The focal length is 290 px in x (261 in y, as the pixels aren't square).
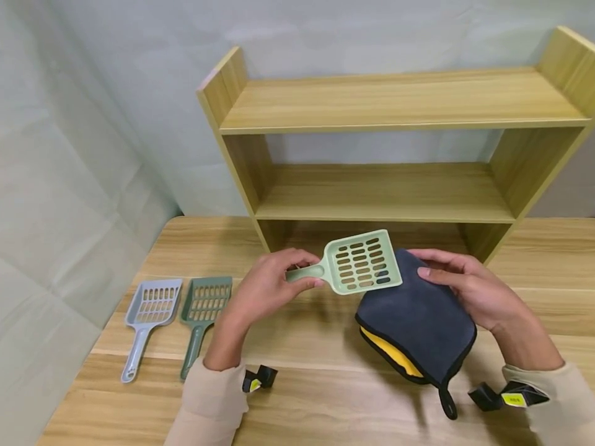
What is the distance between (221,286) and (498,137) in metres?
0.585

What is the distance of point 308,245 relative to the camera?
63.1cm

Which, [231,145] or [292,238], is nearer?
[231,145]

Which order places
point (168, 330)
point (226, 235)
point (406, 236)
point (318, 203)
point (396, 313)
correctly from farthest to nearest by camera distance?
point (226, 235) → point (406, 236) → point (168, 330) → point (318, 203) → point (396, 313)

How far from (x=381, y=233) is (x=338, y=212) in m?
0.088

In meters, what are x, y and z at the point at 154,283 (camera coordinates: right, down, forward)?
(-0.285, 0.134, 0.600)

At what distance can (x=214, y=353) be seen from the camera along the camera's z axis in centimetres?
35.4

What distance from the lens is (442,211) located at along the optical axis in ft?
1.477

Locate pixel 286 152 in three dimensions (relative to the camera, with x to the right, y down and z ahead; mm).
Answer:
(-21, -145, 546)

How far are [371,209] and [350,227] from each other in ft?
0.623

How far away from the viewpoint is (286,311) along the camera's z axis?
21.12 inches

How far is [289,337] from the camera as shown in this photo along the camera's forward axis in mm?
507

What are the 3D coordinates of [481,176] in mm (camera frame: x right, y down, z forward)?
(317, -90, 487)

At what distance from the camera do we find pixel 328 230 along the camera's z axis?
653 mm

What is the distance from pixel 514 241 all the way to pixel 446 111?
0.402 m

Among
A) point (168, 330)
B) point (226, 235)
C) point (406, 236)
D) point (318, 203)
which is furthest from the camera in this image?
point (226, 235)

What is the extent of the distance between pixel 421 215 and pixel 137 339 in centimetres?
53.4

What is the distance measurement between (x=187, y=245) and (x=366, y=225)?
417 mm

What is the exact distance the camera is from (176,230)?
0.727 metres

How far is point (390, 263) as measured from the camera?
39.5 cm

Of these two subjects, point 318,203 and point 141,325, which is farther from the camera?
point 141,325

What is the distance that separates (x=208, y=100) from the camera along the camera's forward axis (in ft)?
1.088

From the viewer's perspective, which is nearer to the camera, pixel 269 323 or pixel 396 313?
pixel 396 313
